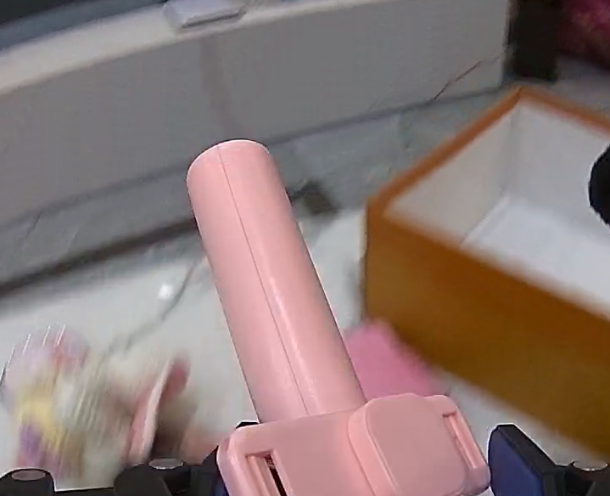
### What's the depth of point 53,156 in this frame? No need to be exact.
51 in

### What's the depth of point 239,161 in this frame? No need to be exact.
7 in

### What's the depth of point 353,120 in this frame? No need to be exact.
60 in

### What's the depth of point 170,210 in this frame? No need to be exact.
51 in

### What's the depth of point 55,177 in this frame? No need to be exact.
52 in

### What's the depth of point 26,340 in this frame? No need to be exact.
19 in

